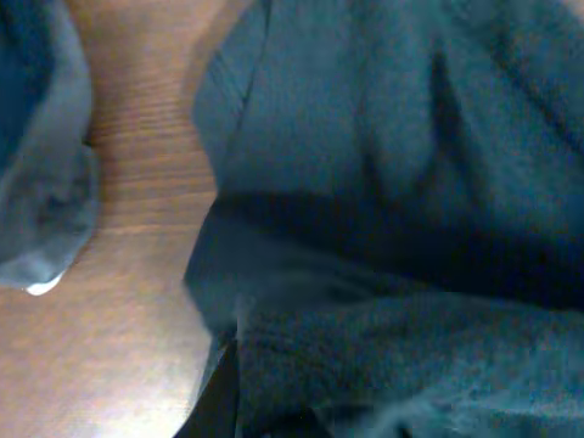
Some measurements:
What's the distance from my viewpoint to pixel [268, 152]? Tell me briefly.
About 162 millimetres.
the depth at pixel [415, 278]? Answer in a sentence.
It's 156 millimetres away.
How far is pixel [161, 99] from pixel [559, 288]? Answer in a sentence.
The distance is about 173 millimetres.
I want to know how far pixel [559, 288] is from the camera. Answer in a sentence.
Its depth is about 150 millimetres.
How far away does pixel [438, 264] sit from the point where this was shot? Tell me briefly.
About 155 millimetres from the camera.
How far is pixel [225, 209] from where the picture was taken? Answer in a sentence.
It's roughly 164 millimetres from the lens.
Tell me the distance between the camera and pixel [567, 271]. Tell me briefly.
Roughly 149 millimetres.
